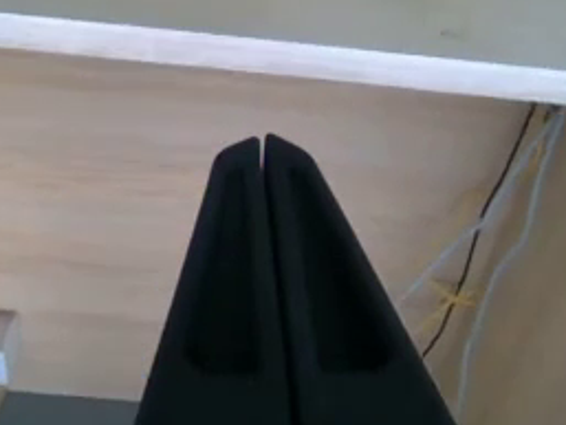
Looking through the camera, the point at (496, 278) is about 104.6 cm away.
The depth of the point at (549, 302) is 92.3 cm.
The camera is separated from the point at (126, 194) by 100.8 cm.
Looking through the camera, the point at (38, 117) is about 92.3 cm away.
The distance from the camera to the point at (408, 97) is 95.3 cm.
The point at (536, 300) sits 95.0 cm from the camera.
